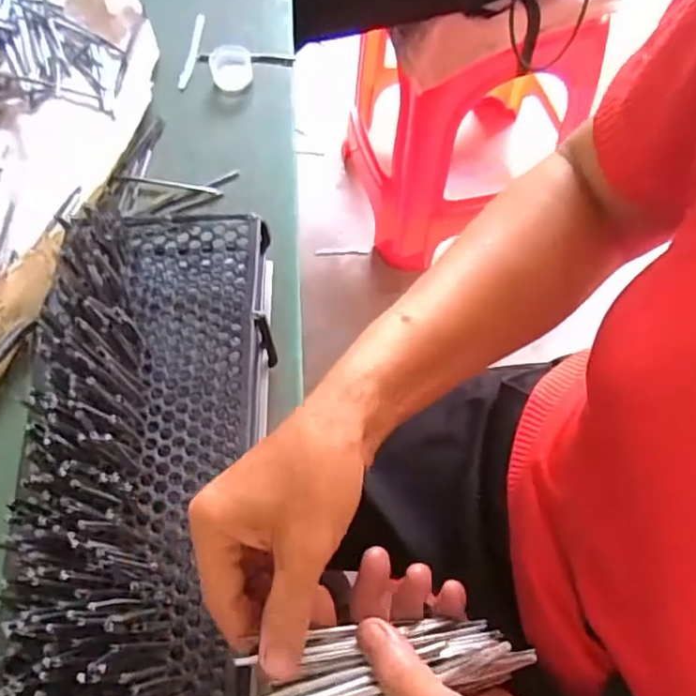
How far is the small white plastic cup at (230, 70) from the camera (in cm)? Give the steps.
Edges: (230, 44), (230, 95)
True size ~ 5.0 cm
Apparent size = 95 - 44 = 51 px
Focal length ~ 620 px
Depth = focal length * true size / apparent size = 620 * 5.0 / 51 = 60.8 cm
